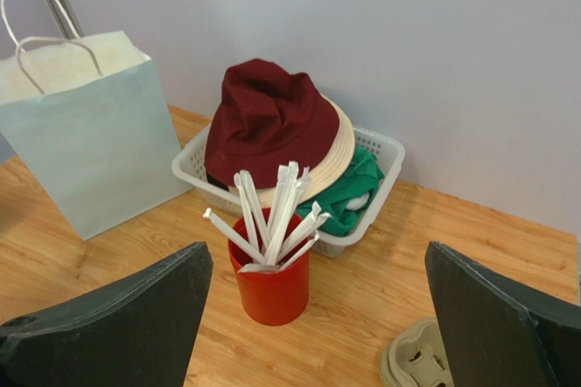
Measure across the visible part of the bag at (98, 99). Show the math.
Real span ~ 22.0 cm
Opposite edges: (21, 159), (151, 60)
Apparent span = sqrt((151 - 21)**2 + (159 - 60)**2) = 163 px
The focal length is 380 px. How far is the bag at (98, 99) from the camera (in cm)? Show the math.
Distance = focal length * real span / apparent span = 380 * 22.0 / 163 = 51.3 cm
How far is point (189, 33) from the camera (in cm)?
73.8
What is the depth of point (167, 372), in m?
0.109
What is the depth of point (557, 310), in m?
0.081
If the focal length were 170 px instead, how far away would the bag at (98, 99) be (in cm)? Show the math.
Distance = focal length * real span / apparent span = 170 * 22.0 / 163 = 22.9 cm
